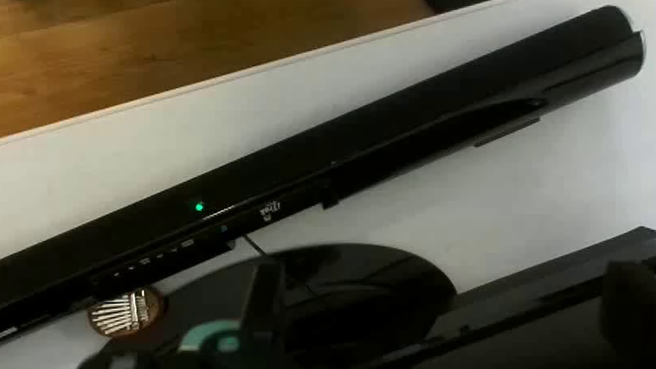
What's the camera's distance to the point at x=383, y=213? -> around 593 mm
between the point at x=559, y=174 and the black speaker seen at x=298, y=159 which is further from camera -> the point at x=559, y=174
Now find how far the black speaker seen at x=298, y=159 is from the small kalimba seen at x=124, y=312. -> around 220 mm
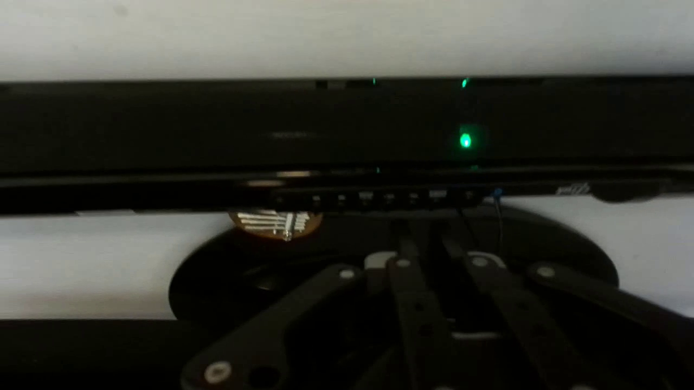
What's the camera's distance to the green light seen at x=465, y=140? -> around 215 mm
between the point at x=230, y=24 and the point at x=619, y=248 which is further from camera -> the point at x=619, y=248
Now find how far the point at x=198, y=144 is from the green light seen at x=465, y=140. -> around 141 mm
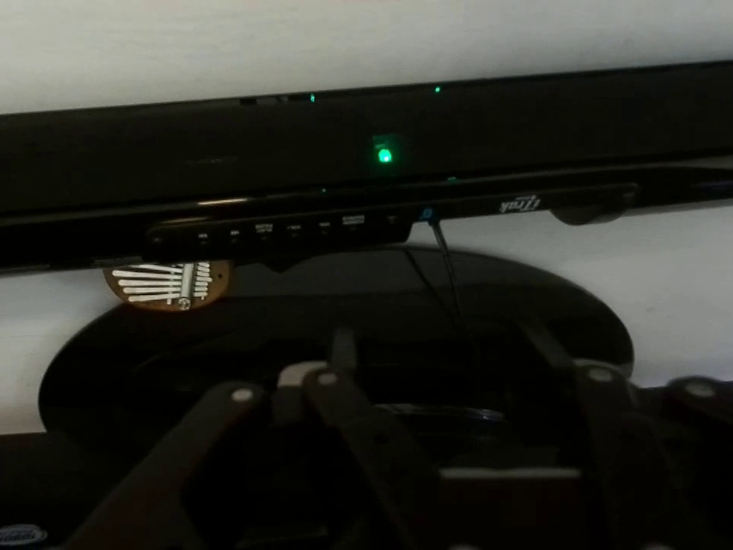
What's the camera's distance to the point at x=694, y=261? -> around 387 mm
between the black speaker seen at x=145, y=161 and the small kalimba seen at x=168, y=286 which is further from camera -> the small kalimba
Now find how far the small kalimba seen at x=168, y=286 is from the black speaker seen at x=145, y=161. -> around 80 mm
